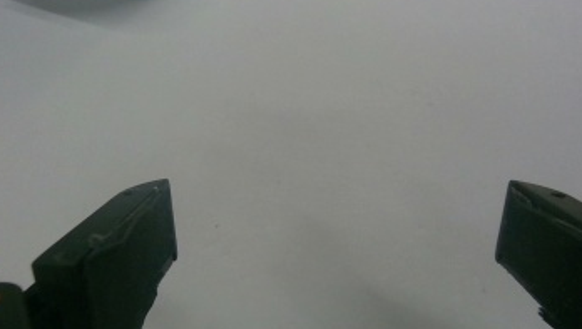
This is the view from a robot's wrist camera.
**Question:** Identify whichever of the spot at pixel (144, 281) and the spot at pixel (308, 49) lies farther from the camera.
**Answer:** the spot at pixel (308, 49)

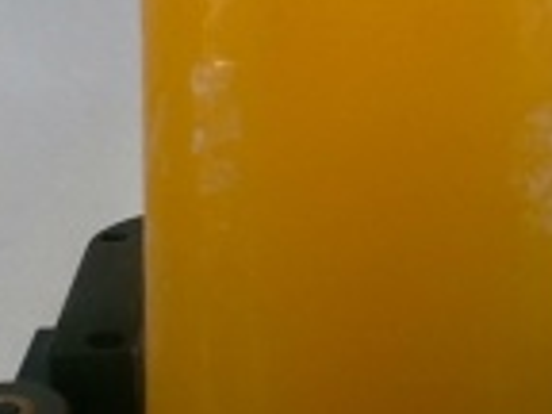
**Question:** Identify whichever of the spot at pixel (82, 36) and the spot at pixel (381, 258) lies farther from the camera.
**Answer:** the spot at pixel (82, 36)

